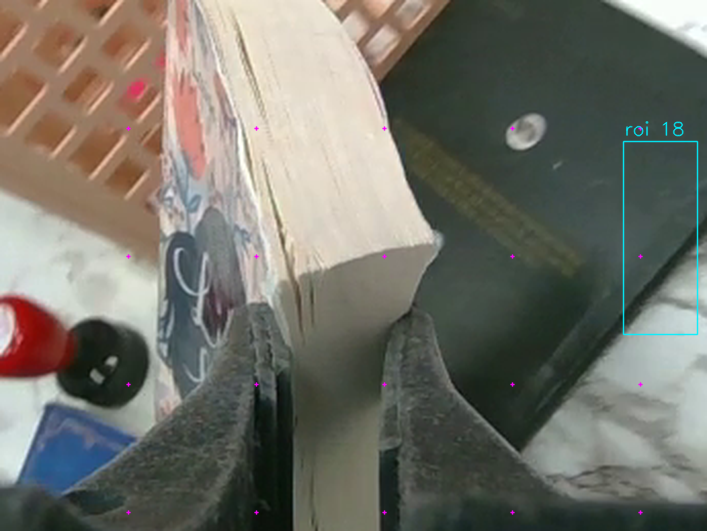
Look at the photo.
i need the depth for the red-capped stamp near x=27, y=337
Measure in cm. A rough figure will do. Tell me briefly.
37 cm from the camera.
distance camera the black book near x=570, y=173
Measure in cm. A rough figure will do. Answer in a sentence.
That's 34 cm.
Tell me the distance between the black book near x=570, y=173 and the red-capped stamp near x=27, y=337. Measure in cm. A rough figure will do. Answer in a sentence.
I get 23 cm.
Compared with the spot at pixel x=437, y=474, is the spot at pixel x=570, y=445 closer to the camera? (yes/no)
No.
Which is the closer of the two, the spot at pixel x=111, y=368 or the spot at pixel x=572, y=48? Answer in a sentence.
It's the spot at pixel x=572, y=48.
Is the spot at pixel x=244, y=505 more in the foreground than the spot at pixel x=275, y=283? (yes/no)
Yes.
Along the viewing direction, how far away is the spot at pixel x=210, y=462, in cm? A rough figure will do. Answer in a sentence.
It's 8 cm away.
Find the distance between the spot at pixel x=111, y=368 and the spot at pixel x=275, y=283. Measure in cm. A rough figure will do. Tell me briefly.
Straight line: 31 cm.
